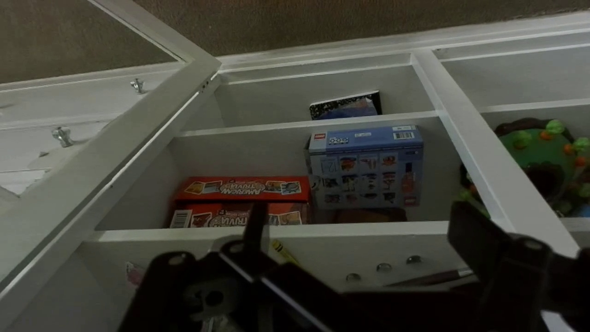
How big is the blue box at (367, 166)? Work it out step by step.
True size ≈ 19.3 cm
Edges: (309, 168), (422, 166)
Size in pixels = √((422 - 309)² + (168 - 166)²) = 113 px
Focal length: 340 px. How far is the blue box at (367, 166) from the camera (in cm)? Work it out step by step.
Distance from the camera = focal length × true size / size in pixels = 340 × 19.3 / 113 = 58.1 cm
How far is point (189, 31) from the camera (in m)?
0.961
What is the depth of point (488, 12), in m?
0.835
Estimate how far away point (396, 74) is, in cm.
83.7
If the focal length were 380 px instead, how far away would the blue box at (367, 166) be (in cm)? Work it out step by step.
Distance from the camera = focal length × true size / size in pixels = 380 × 19.3 / 113 = 64.9 cm
